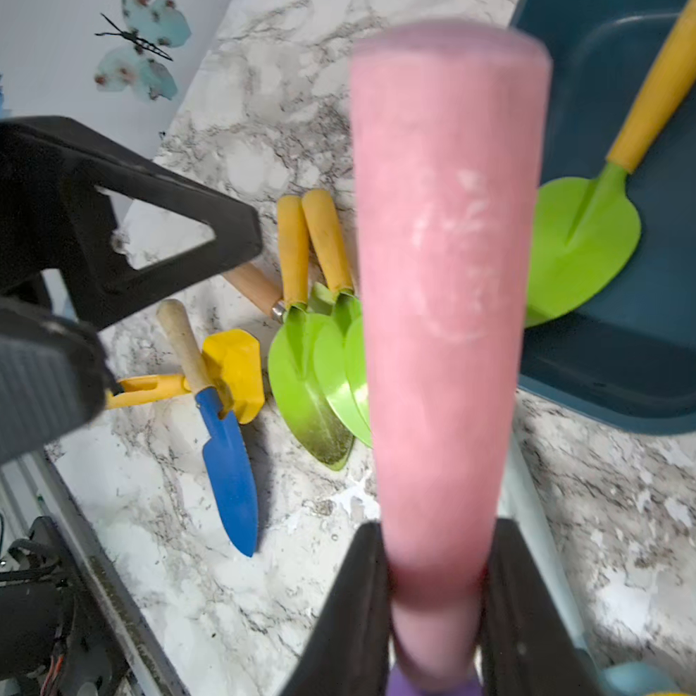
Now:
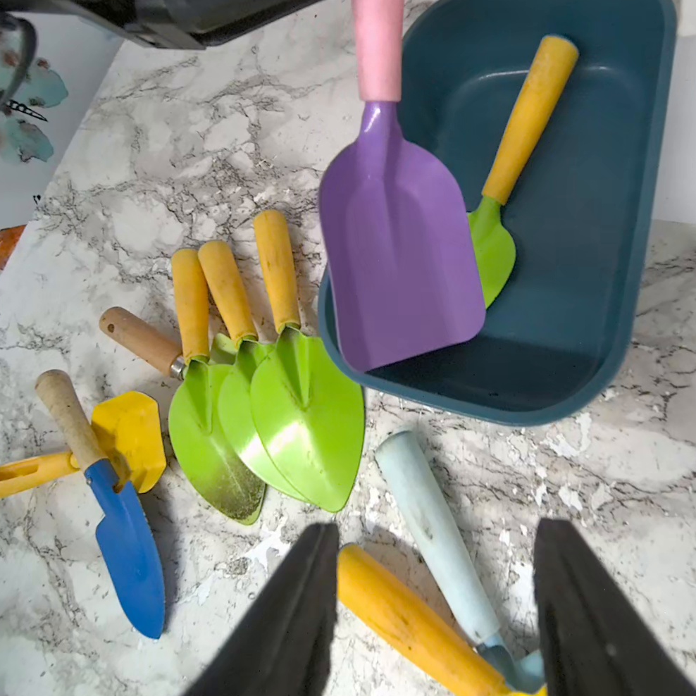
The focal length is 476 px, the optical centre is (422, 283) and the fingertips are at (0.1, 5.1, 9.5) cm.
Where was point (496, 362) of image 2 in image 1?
[606, 349]
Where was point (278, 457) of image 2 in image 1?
[366, 412]
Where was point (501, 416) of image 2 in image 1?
[609, 415]
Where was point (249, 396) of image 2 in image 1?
[343, 348]
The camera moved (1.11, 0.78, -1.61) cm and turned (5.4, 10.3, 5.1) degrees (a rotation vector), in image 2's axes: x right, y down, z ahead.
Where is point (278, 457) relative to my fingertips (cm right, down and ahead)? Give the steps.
In image 1: (366, 412)
Lens distortion: small, but non-square pixels can throw off triangulation
Depth ≈ 29.5 cm
Right of the camera ≈ -8.9 cm
Down from the camera ≈ 10.1 cm
From the fingertips = (right, down, depth) − fingertips = (-8.9, 10.1, 29.5) − (0.1, 5.1, 9.5) = (-9.0, 5.0, 20.0) cm
Between the fingers? no
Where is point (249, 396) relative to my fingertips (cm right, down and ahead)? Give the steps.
In image 1: (343, 348)
Lens distortion: small, but non-square pixels can throw off triangulation
Depth ≈ 30.8 cm
Right of the camera ≈ -11.2 cm
Down from the camera ≈ 6.8 cm
From the fingertips = (right, down, depth) − fingertips = (-11.2, 6.8, 30.8) − (0.1, 5.1, 9.5) = (-11.3, 1.7, 21.3) cm
Between the fingers? no
